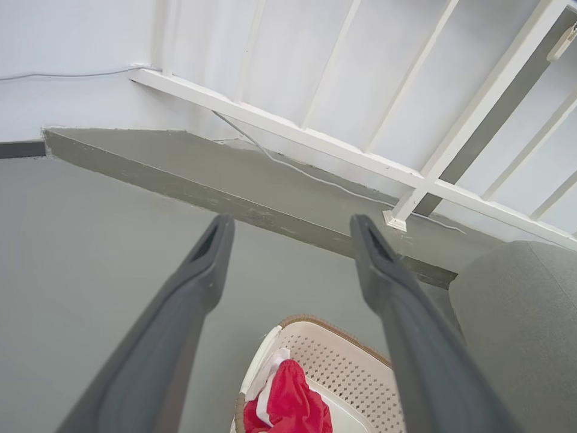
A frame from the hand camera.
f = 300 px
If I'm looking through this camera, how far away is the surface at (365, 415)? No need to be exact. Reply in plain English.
The photo places the surface at (365, 415) at a depth of 54 cm.
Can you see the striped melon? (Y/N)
N
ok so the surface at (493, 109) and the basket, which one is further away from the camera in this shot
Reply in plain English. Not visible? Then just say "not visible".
Of the surface at (493, 109) and the basket, the more distant from the viewpoint is the surface at (493, 109).
